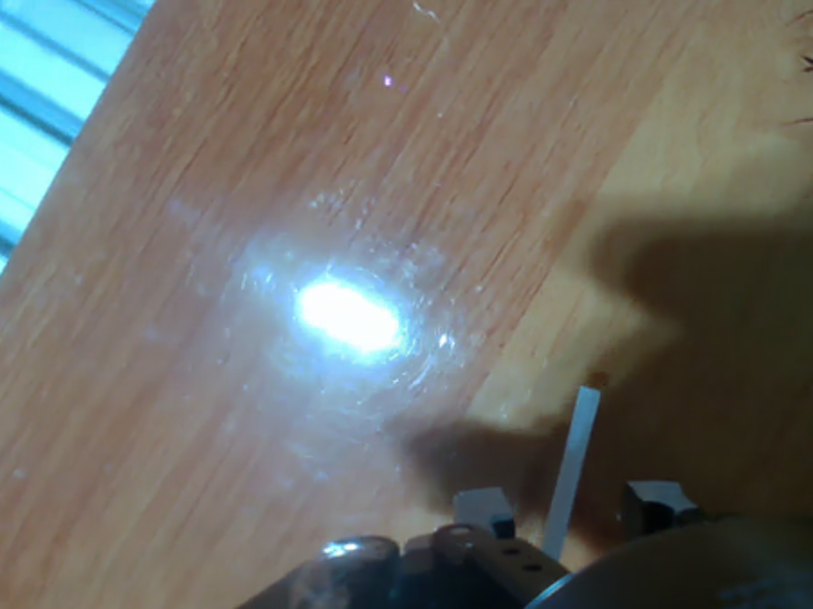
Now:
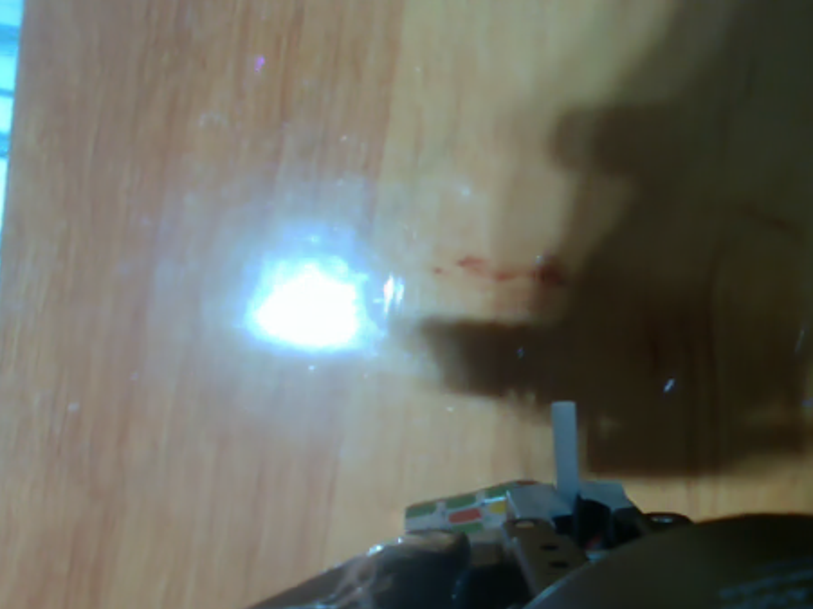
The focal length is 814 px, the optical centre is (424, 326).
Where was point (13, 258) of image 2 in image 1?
[24, 269]
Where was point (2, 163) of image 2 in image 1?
[62, 150]
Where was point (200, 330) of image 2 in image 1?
[210, 445]
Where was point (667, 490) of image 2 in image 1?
out of view
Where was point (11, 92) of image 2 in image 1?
[106, 76]
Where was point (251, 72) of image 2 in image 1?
[402, 167]
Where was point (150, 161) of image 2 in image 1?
[237, 221]
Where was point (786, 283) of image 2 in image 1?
out of view
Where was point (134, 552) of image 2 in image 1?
out of view
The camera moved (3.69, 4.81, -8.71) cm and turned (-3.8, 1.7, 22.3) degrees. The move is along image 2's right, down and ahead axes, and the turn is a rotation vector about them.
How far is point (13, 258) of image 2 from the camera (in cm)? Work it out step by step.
Match in image 1: (24, 269)
Lens distortion: small
Corrected for the turn = (24, 269) rotated by (3.8, -1.7, -22.3) degrees = (-8, 378)
Shift in y = 378 − 258 = 120 px
Pixels from centre = 378 − 326 = 52 px
Depth = (focal length × move down − pixels from centre × move ahead) / shift = (814 × 4.81 − 52 × (-8.71)) / 120 = (3915.34 − (-452.92)) / 120 = 4368.26 / 120 = 36.4 cm
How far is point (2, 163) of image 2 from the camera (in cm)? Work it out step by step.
Match in image 1: (62, 150)
Lens distortion: small
Corrected for the turn = (62, 150) rotated by (3.8, -1.7, -22.3) degrees = (-22, 251)
Shift in y = 251 − 163 = 88 px
Pixels from centre = 251 − 326 = -75 px
Depth = (focal length × move down − pixels from centre × move ahead) / shift = (814 × 4.81 − (-75) × (-8.71)) / 88 = (3915.34 − 653.25) / 88 = 3262.09 / 88 = 37.1 cm
